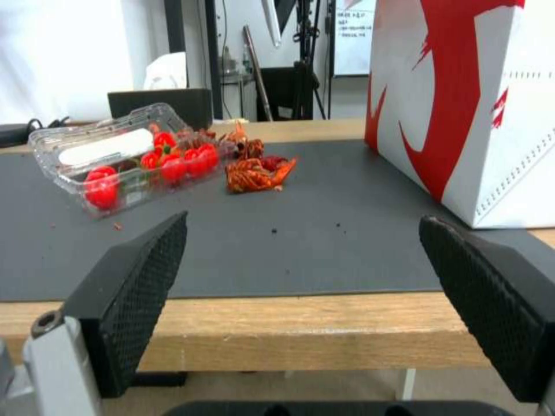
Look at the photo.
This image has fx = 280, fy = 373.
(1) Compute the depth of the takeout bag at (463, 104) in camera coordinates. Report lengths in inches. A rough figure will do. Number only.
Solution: 10
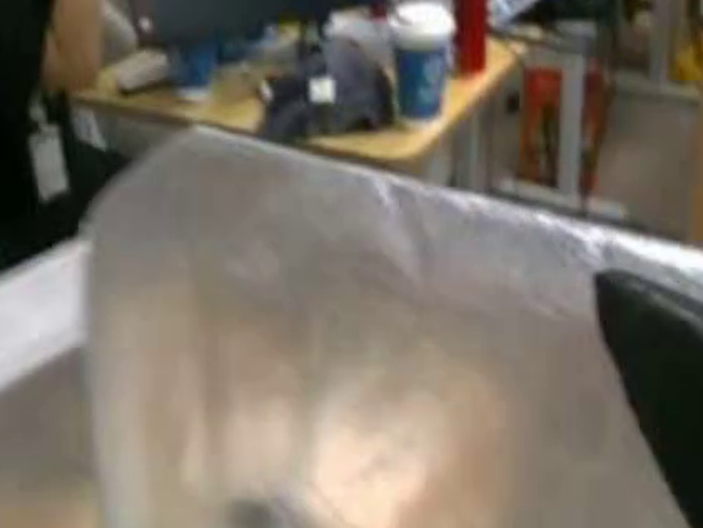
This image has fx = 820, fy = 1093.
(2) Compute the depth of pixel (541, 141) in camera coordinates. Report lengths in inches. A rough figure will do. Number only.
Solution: 115
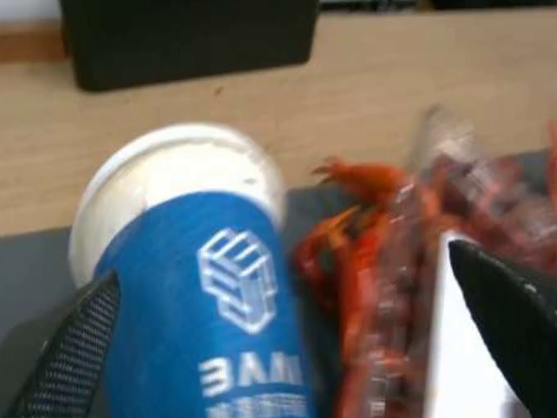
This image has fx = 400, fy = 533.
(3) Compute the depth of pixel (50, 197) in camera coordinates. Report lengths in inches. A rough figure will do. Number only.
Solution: 9
